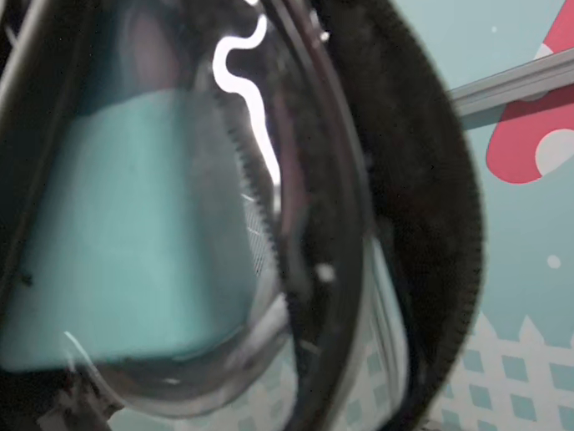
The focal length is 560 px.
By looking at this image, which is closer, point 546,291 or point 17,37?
point 17,37

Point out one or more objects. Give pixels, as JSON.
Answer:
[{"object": "held pouch", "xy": [213, 217]}]

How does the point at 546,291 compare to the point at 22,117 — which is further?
the point at 546,291

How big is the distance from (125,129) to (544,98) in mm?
688

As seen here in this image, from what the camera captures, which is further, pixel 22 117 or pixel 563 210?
pixel 563 210

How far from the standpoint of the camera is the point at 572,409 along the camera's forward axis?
761 mm

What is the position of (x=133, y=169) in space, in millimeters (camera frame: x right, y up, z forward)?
(-19, 5, 68)

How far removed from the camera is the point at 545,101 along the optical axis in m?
0.690

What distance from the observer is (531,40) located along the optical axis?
68.5 centimetres

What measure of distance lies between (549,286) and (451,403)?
25.3 centimetres

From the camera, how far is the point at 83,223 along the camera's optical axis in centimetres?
7.1

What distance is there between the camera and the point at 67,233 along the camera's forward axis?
72mm

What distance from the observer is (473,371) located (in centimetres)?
86.3

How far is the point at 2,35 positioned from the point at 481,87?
68.6 centimetres

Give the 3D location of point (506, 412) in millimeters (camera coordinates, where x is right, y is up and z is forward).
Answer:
(277, -248, 833)

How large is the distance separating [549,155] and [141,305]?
0.697 meters

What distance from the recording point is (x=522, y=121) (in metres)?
0.716

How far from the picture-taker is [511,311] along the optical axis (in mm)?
787
